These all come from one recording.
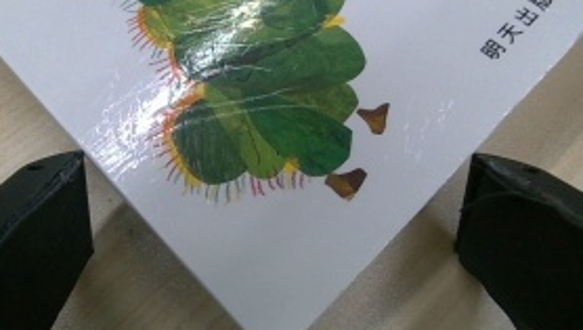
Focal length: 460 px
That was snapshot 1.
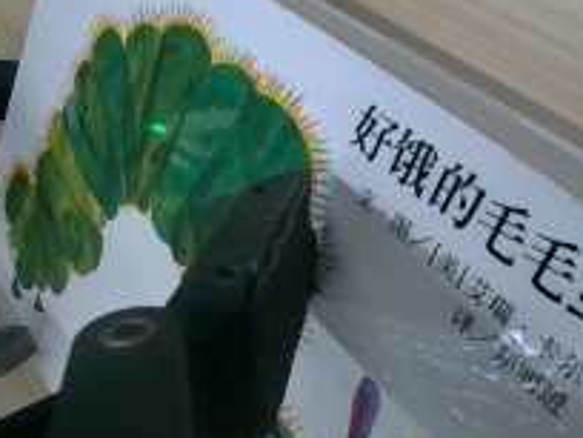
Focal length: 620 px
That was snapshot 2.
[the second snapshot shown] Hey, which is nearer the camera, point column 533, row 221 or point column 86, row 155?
Point column 533, row 221
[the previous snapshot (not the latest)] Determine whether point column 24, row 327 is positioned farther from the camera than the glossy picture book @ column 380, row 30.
No
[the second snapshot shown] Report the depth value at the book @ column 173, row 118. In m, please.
Roughly 0.150 meters
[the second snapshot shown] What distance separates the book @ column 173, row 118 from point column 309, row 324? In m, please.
Roughly 0.064 meters
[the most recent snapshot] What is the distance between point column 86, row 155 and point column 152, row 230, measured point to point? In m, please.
Roughly 0.036 meters
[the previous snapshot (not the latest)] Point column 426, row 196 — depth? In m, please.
Roughly 0.084 meters
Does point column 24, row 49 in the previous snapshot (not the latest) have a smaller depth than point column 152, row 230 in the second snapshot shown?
Yes
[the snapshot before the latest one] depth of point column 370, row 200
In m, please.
Roughly 0.082 meters
